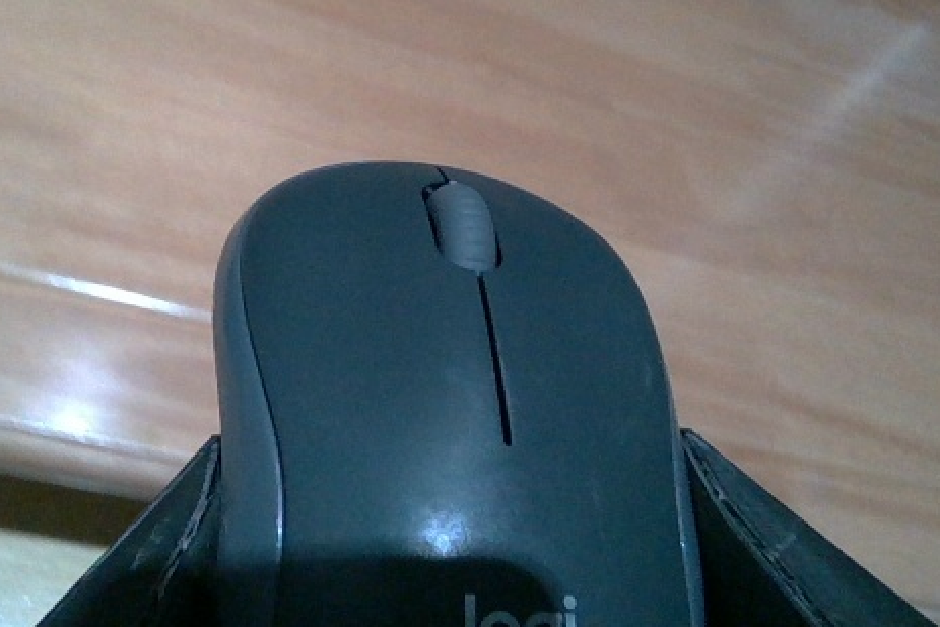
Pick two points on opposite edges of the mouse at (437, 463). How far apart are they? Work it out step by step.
Physical size ≈ 5.1 cm
Opposite edges: (222, 466), (680, 460)
Size in pixels = √((680 - 222)² + (466 - 460)²) = 458 px
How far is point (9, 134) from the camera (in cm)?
17.0
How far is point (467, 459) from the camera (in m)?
0.081
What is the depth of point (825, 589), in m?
0.071
